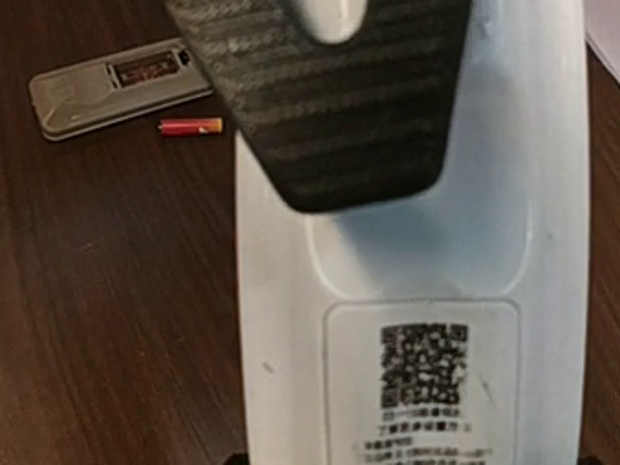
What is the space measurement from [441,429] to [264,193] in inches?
1.48

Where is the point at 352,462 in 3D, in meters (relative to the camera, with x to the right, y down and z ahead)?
(0.005, 0.030, 0.077)

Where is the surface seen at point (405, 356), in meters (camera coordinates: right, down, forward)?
(0.011, 0.015, 0.075)

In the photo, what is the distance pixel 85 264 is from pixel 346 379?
0.322 m

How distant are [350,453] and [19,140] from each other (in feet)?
1.237

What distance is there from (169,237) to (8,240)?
10.3 cm

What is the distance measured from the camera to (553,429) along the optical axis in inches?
3.00

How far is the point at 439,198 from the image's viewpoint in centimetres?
7.4

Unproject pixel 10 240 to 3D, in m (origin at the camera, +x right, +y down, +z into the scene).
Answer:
(-0.186, 0.009, 0.356)

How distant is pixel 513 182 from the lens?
7.4cm

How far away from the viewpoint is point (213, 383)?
358 millimetres

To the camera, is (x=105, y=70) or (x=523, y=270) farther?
(x=105, y=70)

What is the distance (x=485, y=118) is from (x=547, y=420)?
0.133ft

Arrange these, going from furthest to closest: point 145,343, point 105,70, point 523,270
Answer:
point 105,70 → point 145,343 → point 523,270

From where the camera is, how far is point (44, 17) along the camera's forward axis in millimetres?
428

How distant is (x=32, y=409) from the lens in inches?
12.62

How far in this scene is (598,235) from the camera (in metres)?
0.489

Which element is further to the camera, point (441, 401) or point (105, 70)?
point (105, 70)

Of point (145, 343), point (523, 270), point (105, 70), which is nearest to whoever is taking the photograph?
point (523, 270)

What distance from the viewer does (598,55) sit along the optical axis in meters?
0.607

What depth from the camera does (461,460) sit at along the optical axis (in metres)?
0.075

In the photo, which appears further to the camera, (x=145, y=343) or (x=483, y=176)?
(x=145, y=343)

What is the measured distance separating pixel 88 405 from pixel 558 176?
0.320 m
